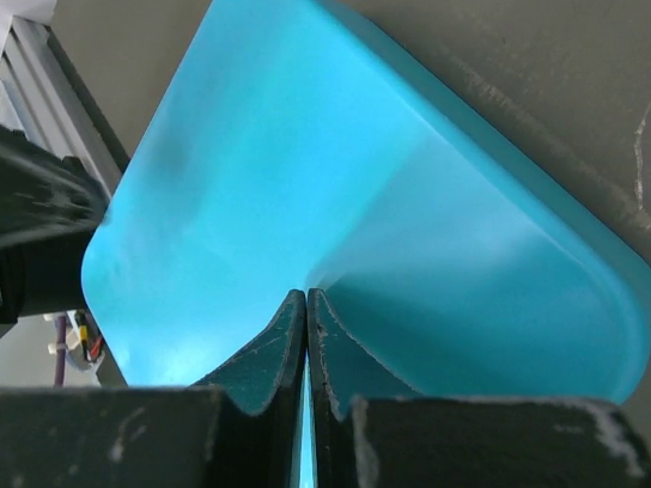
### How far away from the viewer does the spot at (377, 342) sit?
Approximately 137 mm.

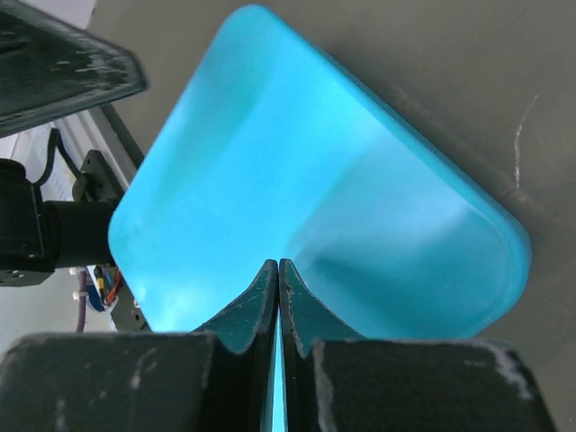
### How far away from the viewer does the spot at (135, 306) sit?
Approximately 338 mm.

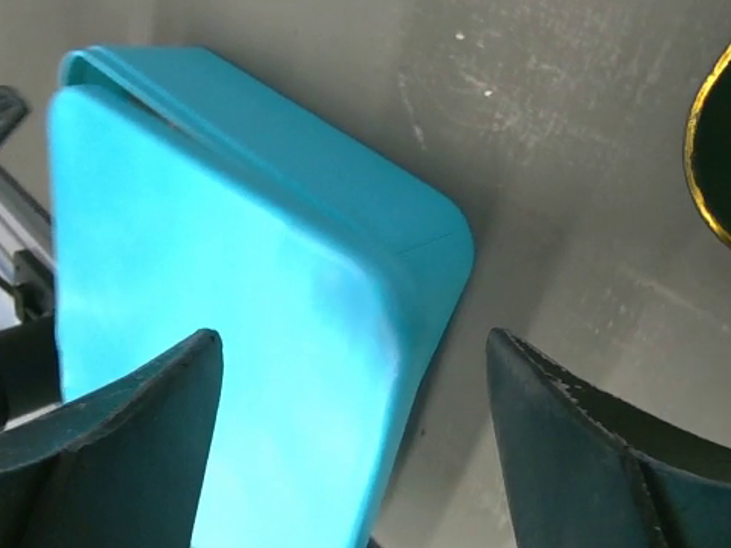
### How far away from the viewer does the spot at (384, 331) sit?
Approximately 162 mm.

